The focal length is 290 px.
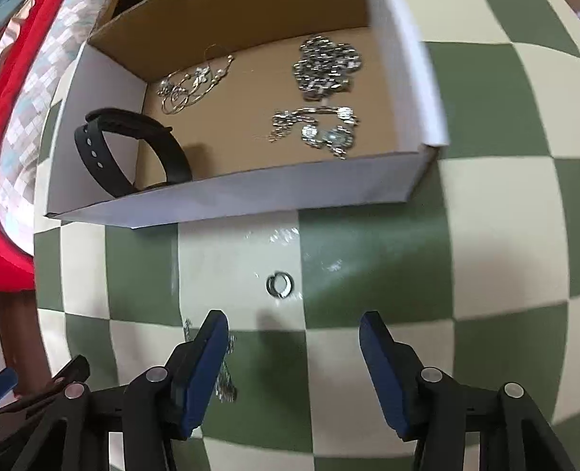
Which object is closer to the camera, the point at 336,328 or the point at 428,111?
the point at 428,111

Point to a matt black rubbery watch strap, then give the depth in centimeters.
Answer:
[104, 156], 10.6 centimeters

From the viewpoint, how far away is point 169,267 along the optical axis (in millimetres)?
171

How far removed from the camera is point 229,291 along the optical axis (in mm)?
158

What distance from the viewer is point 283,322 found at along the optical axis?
14.8cm

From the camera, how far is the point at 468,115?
12.8 centimetres

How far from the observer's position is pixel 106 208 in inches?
4.47

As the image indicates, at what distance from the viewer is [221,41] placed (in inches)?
6.23

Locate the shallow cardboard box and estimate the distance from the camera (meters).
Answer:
(238, 194), 0.113 meters

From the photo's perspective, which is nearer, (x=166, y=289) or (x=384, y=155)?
(x=384, y=155)

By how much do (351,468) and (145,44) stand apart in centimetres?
29.4

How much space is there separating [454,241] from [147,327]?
191 mm

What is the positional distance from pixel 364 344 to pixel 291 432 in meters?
0.081

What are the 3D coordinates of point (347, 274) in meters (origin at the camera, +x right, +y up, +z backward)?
(0.028, -0.019, -0.141)

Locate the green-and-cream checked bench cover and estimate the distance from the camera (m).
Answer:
(476, 223), 0.124 m

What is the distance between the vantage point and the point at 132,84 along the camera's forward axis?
0.568 feet

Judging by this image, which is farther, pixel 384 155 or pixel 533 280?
pixel 533 280

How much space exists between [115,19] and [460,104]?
8.14 inches

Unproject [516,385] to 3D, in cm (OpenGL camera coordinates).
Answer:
(6.8, -4.5, -6.0)

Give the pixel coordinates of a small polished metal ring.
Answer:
(279, 284)

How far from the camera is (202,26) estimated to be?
14.2 cm
